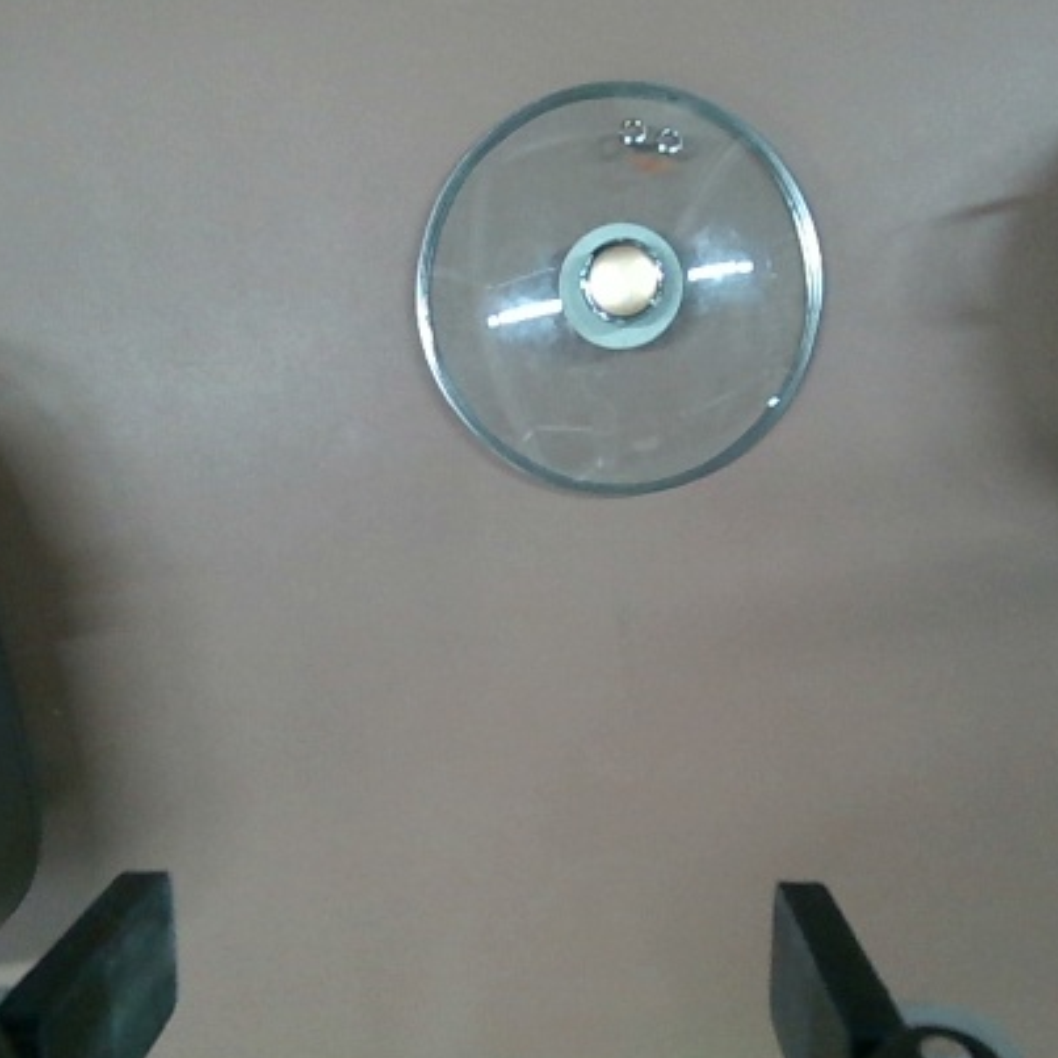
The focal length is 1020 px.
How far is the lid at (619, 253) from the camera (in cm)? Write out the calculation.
Actual size ≈ 24.0 cm
Edge pixels: (619, 85), (619, 492)
Size in the image = 492 - 85 = 407 px
Distance = focal length × actual size / size in the image = 1020 × 24.0 / 407 = 60.1 cm
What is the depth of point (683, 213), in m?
0.607
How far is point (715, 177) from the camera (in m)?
0.603
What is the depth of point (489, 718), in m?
0.656
